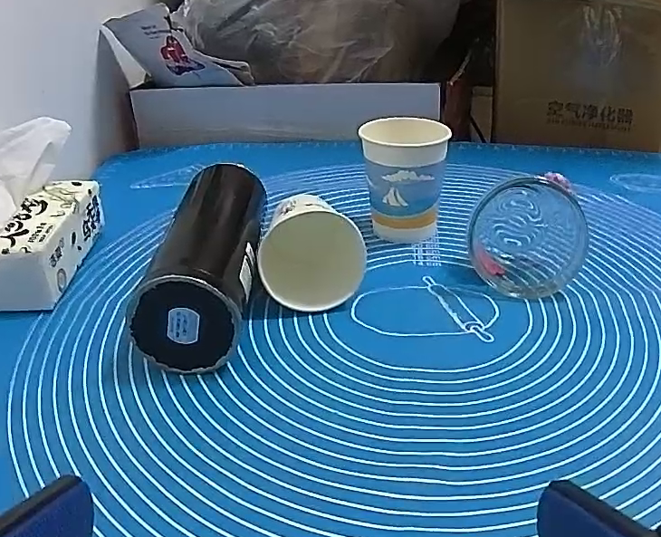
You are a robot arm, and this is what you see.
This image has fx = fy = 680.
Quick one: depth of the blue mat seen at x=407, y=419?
Roughly 355 mm.
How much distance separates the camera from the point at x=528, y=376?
Roughly 381 mm.
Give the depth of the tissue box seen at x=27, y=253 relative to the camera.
Roughly 440 mm.
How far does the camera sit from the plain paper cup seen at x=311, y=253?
Roughly 435 mm.
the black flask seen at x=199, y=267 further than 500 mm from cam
No.
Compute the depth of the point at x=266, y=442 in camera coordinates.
Roughly 344 mm.
